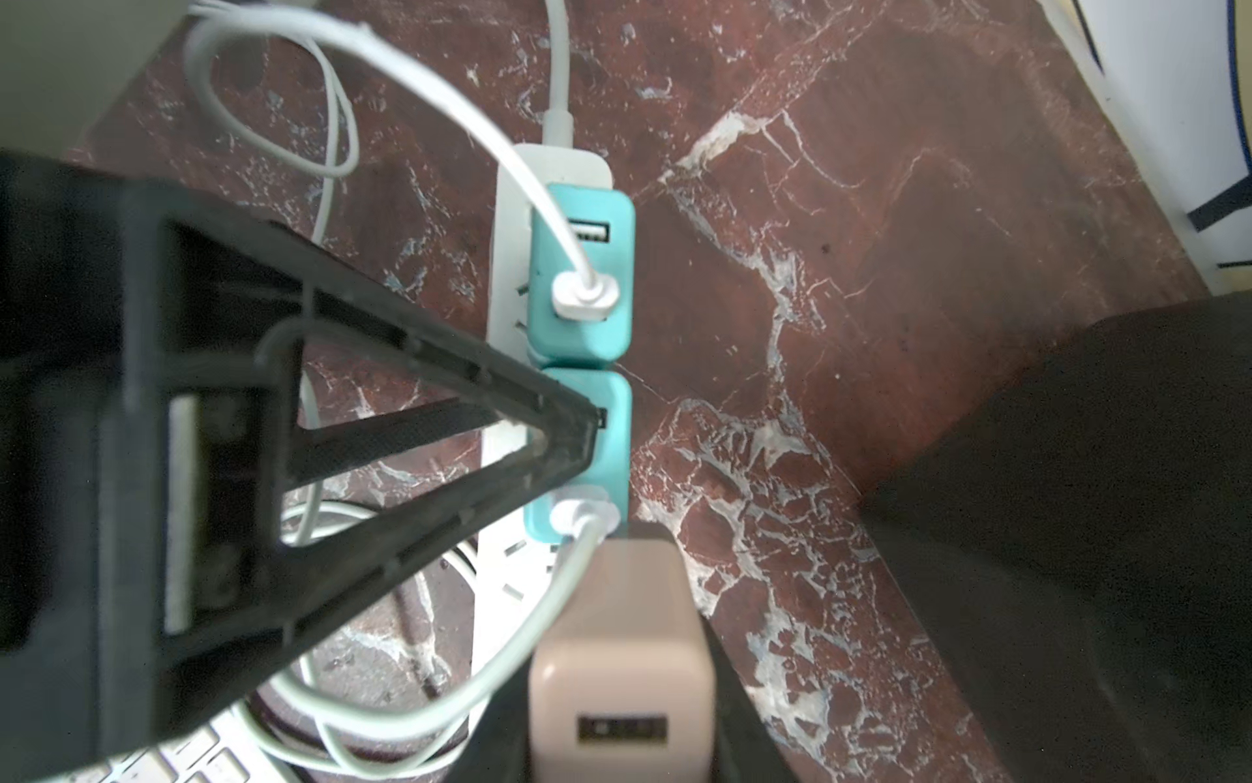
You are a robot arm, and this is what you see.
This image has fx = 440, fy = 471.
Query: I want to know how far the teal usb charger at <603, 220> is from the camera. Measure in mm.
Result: 108 millimetres.
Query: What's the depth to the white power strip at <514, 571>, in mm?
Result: 141 millimetres.
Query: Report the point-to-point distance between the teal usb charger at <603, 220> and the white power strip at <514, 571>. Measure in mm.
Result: 103 millimetres.
